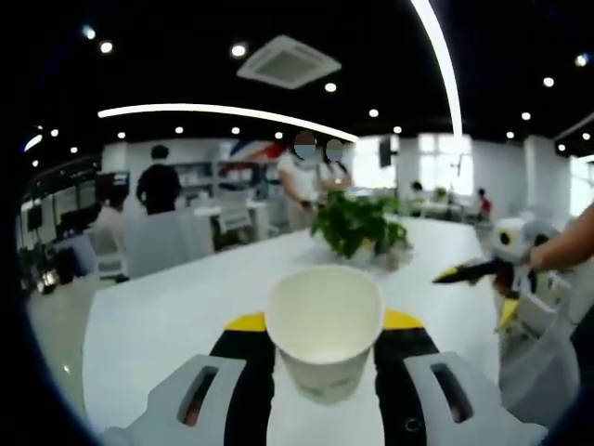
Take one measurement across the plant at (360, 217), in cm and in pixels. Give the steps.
Real size ≈ 20.9 cm
Opposite edges: (356, 250), (363, 197)
Size in the image = √((363 - 356)² + (250 - 197)²) = 53 px
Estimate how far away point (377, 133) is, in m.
5.51
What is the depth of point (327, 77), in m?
2.87
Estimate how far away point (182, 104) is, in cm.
214.6
